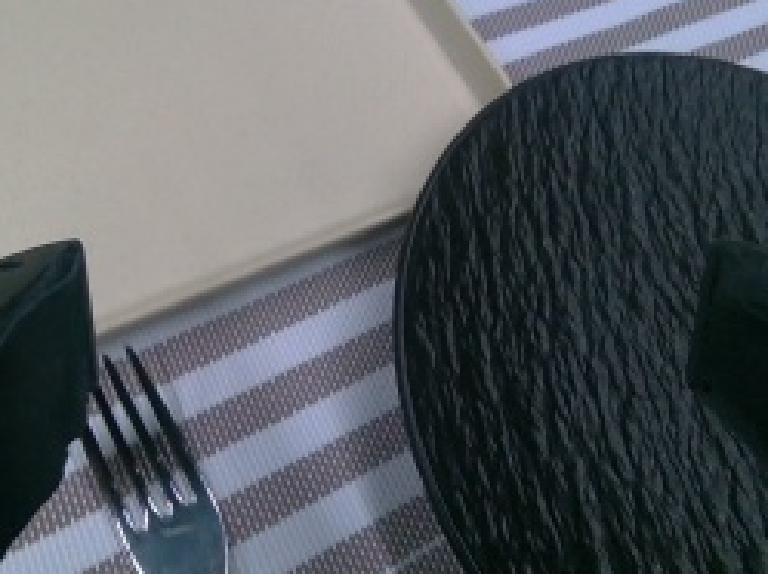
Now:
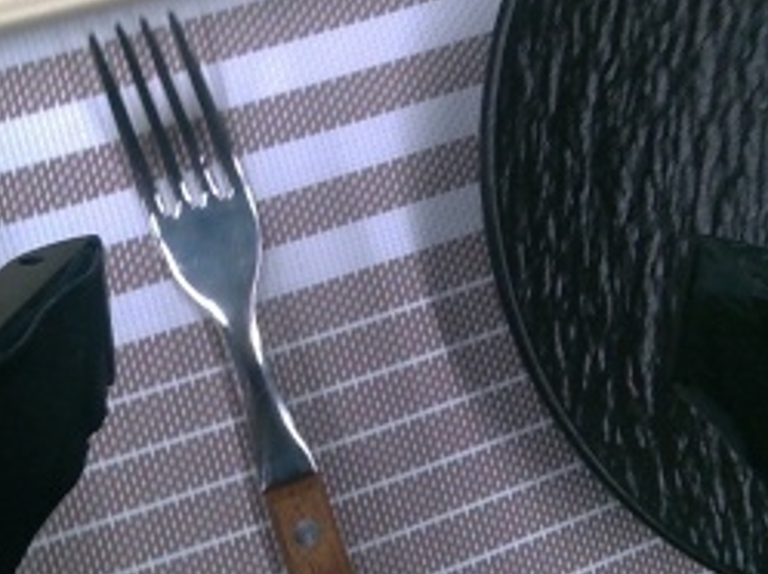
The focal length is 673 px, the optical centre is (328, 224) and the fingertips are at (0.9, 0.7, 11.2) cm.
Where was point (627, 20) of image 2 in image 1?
[499, 289]
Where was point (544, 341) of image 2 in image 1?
out of view
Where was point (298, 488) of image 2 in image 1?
out of view
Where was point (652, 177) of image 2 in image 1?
[559, 412]
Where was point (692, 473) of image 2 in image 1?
out of view
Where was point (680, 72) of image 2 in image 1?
[554, 321]
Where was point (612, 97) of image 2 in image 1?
[504, 351]
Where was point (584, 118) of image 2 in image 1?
[486, 372]
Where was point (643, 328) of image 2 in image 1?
[595, 555]
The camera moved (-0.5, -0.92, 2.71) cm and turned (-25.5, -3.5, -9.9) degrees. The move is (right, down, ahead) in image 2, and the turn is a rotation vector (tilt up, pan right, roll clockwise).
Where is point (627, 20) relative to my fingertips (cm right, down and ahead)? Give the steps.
Same point in image 1: (499, 289)
Lens distortion: small
Corrected for the turn = (499, 289) rotated by (25.5, 3.5, 9.9) degrees = (566, 15)
Parallax in x = 566 - 627 = -61 px
Pixels from centre = 566 - 328 = 238 px
Depth = (focal length * move right - pixels from centre * move ahead) / parallax = (673 * (-0.5) - 238 * 2.71) / (-61) = (-336.5 - 644.98) / (-61) = -981.48 / (-61) = 16.1 cm
Right of the camera = (x - centre x) * depth / focal length = (627 - 328) * 16.1 / 673 = 7.2 cm
Down from the camera = (y - centre y) * depth / focal length = (20 - 224) * 16.1 / 673 = -4.9 cm
Offset = (right, down, depth) - fingertips = (7.2, -4.9, 16.1) - (0.9, 0.7, 11.2) = (6.3, -5.6, 4.9) cm
If I closed now, would that point be between the fingertips? no
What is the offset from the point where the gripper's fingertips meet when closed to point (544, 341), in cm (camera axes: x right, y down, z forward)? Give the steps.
Same point in image 1: out of view, so can't triangulate
Depth by eye: about 14.5 cm
Right of the camera = (x - centre x) * depth / focal length = (544 - 328) * 14.5 / 673 = 4.7 cm
Down from the camera = (y - centre y) * depth / focal length = (341 - 224) * 14.5 / 673 = 2.5 cm
Offset = (right, down, depth) - fingertips = (4.7, 2.5, 14.5) - (0.9, 0.7, 11.2) = (3.8, 1.8, 3.3) cm
If I closed now, would that point be between the fingertips? no
